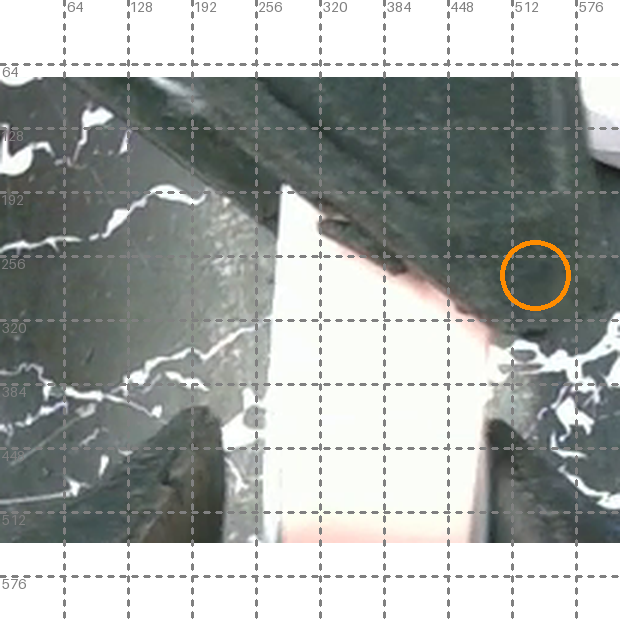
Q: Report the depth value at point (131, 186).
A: ~11.2 inches
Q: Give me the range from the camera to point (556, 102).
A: ~3.9 inches
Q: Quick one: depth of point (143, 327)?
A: ~11.0 inches
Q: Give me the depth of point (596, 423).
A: ~9.2 inches
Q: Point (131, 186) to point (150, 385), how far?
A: ~2.1 inches
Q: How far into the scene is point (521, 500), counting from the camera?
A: ~4.2 inches
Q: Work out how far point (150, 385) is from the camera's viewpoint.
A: ~10.9 inches
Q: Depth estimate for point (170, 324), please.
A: ~10.9 inches
